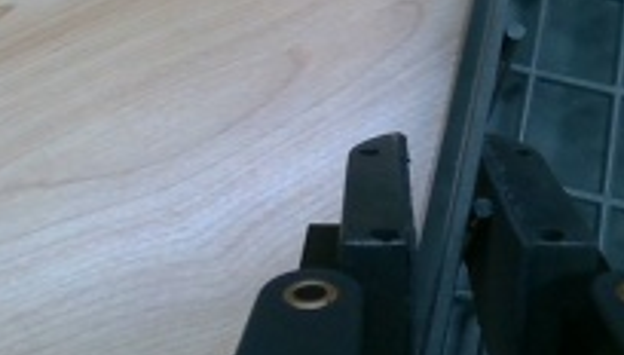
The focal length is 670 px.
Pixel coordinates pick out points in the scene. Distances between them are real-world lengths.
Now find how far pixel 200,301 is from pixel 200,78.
roughly 0.068 metres

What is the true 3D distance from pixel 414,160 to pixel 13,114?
roughly 0.120 metres

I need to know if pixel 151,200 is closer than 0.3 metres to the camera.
yes

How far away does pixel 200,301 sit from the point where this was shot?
roughly 0.184 metres

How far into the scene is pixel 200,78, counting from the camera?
roughly 0.206 metres

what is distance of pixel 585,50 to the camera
roughly 0.196 metres

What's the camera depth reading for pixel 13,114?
roughly 0.205 metres

